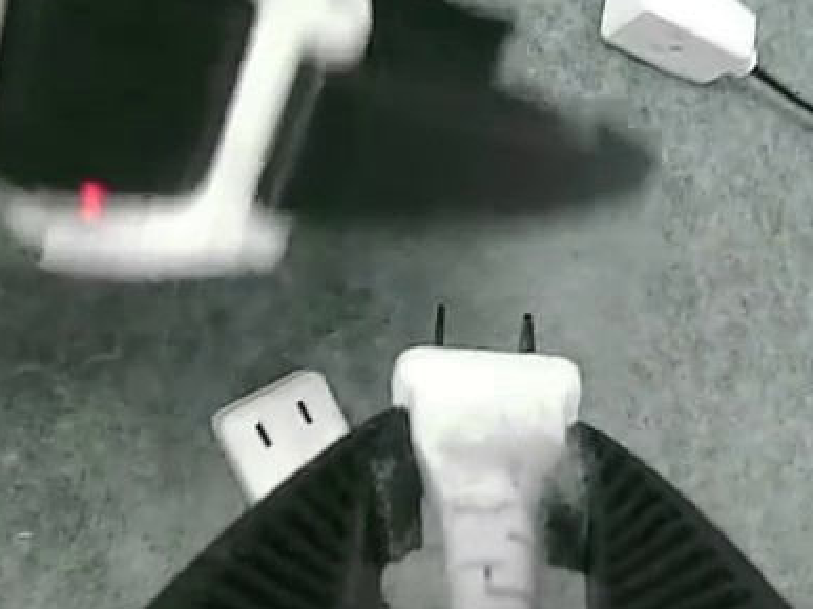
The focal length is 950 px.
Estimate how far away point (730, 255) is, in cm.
35.3
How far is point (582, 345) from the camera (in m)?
0.32
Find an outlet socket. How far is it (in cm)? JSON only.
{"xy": [282, 429], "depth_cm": 27.1}
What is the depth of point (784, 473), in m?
0.35
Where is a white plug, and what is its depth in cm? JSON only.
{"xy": [488, 400], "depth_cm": 12.5}
